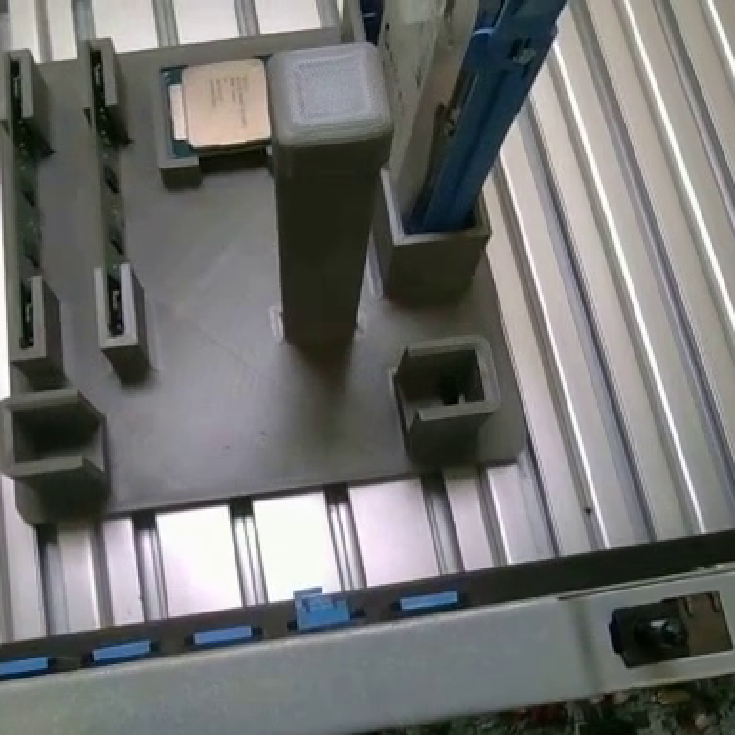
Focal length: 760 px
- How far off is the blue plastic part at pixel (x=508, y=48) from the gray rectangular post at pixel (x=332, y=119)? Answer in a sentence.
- The distance of the gray rectangular post at pixel (x=332, y=119) from the blue plastic part at pixel (x=508, y=48) is about 0.061m.
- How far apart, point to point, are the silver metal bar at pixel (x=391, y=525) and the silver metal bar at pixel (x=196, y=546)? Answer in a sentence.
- Between the silver metal bar at pixel (x=391, y=525) and the silver metal bar at pixel (x=196, y=546), the distance is 0.079m.
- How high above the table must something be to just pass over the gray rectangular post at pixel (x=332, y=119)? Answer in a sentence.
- Measured up from the table, the highest point of the gray rectangular post at pixel (x=332, y=119) is at 0.149m.
